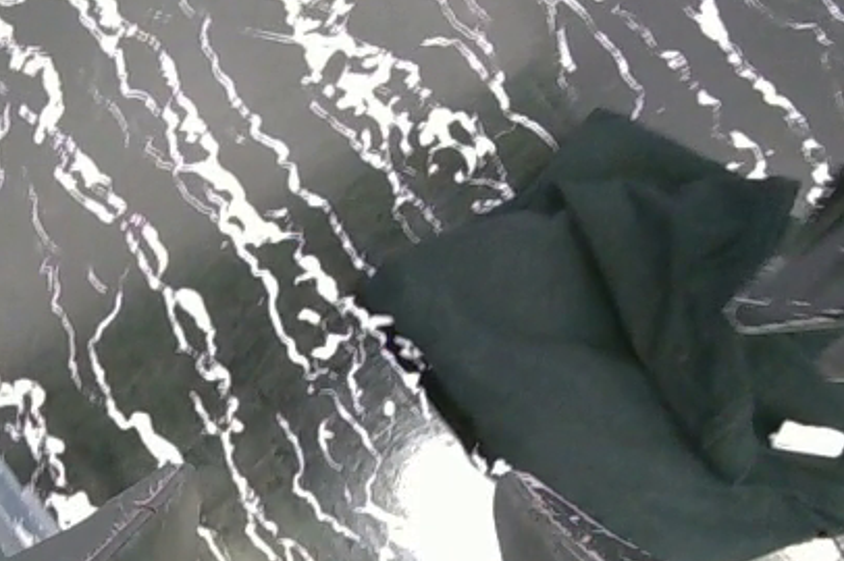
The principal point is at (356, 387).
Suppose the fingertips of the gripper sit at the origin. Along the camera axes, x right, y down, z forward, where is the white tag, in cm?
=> 23.3, 0.8, 25.7
